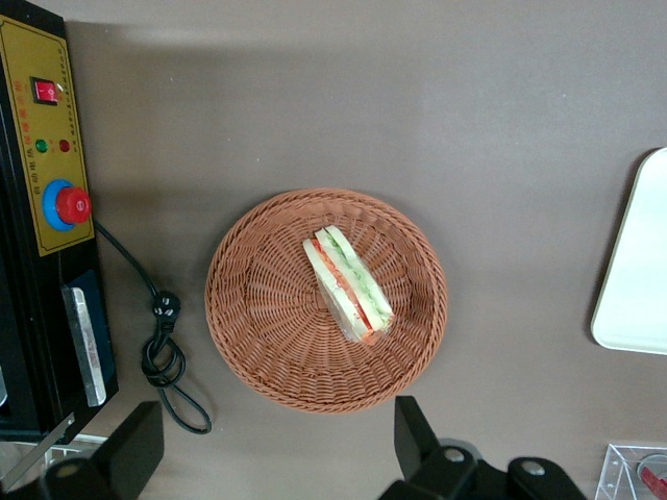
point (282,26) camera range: 465 millimeters.
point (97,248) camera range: 534 millimeters.
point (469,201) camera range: 507 millimeters.
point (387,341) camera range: 545 millimeters.
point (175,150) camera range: 504 millimeters.
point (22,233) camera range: 400 millimeters.
